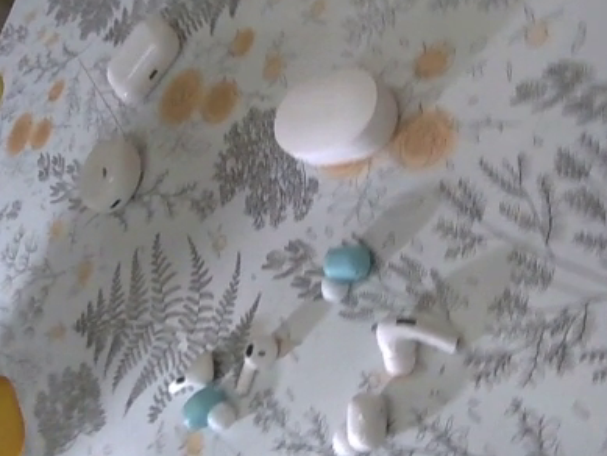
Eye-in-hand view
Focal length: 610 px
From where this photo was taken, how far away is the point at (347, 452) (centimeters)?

25.4 cm

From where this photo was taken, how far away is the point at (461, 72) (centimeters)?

26.5 cm

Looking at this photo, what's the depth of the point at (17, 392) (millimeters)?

418 mm

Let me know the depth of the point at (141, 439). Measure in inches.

13.1 in

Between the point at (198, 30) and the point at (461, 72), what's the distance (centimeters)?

20.6 cm

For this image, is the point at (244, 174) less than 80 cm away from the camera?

yes

